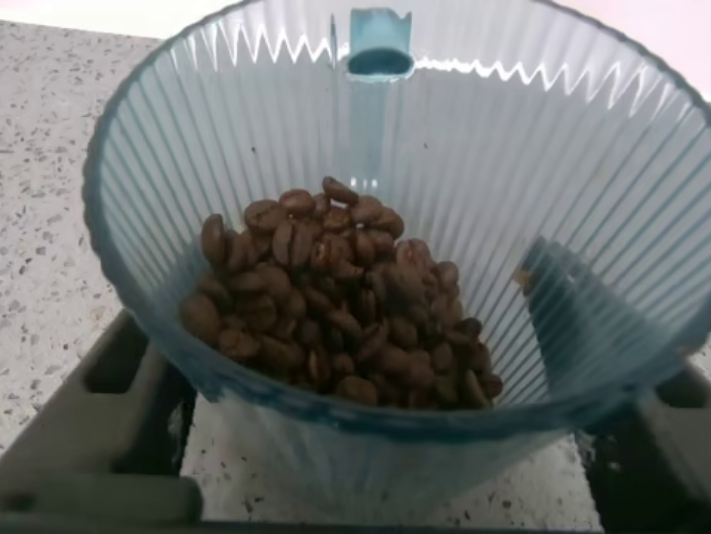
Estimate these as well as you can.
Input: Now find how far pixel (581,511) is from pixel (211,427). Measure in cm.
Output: 11.7 cm.
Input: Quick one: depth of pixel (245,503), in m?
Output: 0.135 m.
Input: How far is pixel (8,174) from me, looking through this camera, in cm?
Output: 18.4 cm.
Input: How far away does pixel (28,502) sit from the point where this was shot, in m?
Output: 0.059 m.
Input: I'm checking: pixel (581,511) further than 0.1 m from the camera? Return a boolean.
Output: True
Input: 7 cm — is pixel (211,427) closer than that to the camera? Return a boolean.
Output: False
